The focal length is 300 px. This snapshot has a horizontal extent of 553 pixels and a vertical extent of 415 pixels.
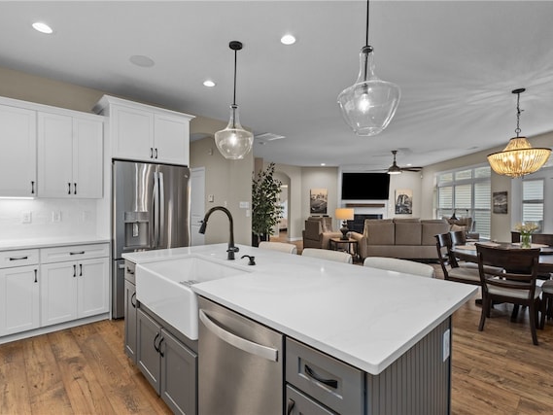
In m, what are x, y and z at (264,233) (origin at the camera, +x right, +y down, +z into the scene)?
(-0.26, 0.57, 6.41)

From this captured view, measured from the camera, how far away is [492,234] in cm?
712

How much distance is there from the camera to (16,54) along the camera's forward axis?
106 inches

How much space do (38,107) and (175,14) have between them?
6.07ft

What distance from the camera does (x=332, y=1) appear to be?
200cm

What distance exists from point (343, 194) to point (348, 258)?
27.9 feet

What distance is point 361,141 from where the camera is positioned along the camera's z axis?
648 centimetres

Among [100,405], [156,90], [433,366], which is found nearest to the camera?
[433,366]

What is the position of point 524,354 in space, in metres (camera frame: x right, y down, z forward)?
(2.14, 1.27, 2.58)

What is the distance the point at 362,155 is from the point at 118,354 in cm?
756

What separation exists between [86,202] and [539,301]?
5194 millimetres

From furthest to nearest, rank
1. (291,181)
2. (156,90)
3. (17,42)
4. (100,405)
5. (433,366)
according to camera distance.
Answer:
(291,181) > (156,90) > (17,42) > (100,405) > (433,366)

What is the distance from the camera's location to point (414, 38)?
96.5 inches

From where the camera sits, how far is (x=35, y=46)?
2.55m

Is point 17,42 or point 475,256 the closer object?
point 17,42

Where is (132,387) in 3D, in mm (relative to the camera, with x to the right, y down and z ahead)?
(-1011, 1263, 2066)

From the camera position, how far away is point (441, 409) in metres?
1.35

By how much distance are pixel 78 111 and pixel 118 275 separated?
1.88 metres

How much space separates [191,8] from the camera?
6.82 feet

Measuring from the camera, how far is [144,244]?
3.37 meters

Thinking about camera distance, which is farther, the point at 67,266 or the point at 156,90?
the point at 156,90

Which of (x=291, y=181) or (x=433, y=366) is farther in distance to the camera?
(x=291, y=181)

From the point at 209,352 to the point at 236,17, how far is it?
7.31 ft
